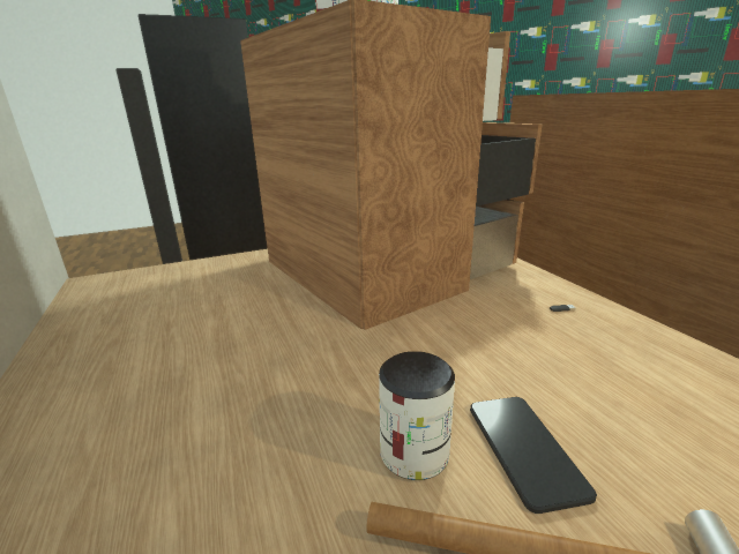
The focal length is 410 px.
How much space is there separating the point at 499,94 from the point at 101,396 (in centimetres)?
77.9

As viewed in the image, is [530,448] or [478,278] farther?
[478,278]

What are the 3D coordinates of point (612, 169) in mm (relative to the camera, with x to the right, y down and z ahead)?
(574, -255, 966)

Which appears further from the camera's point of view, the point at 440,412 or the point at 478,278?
the point at 478,278

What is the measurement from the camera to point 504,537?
33.2cm

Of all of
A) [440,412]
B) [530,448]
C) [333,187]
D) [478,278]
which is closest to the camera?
[440,412]

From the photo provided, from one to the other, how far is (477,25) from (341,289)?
46.5cm

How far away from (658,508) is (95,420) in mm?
619

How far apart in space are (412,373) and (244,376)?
0.29 metres

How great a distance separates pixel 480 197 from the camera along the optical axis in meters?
0.78

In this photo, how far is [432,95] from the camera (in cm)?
61.5

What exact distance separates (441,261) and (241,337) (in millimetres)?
371

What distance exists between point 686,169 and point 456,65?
55.0cm

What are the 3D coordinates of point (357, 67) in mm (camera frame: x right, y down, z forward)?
(-16, -272, 532)

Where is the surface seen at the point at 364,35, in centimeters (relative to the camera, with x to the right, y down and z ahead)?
(-0.7, -30.9, 52.3)

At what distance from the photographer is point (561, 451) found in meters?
0.43

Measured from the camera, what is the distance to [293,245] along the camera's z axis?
33.08 inches

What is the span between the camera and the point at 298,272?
2.810 feet

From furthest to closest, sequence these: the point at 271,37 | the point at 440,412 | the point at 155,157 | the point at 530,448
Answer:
the point at 155,157 > the point at 271,37 > the point at 530,448 > the point at 440,412

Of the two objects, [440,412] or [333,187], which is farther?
[333,187]

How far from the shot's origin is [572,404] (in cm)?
50.9

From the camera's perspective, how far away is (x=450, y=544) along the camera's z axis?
33.7 cm

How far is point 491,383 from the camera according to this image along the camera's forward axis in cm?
55.0
